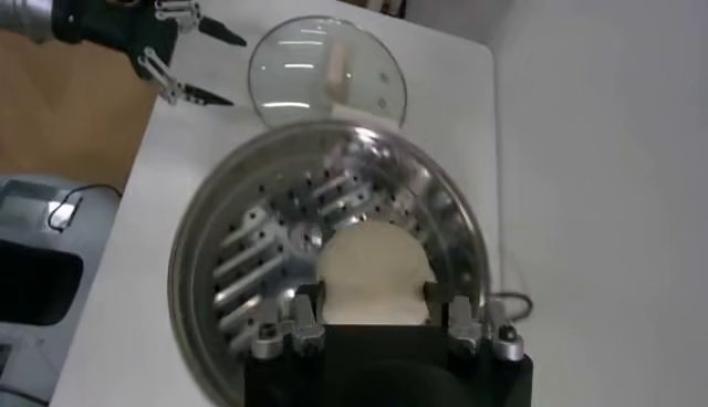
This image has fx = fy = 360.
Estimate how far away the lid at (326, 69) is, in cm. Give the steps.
True span ≈ 27.1 cm
Opposite edges: (249, 72), (399, 68)
Span in pixels = √((399 − 249)² + (72 − 68)²) = 150 px
Distance from the camera = focal length × true span ÷ span in pixels = 360 × 27.1 ÷ 150 = 65.0 cm
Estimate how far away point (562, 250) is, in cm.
49.4
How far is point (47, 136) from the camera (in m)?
1.189
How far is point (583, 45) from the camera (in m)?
0.526
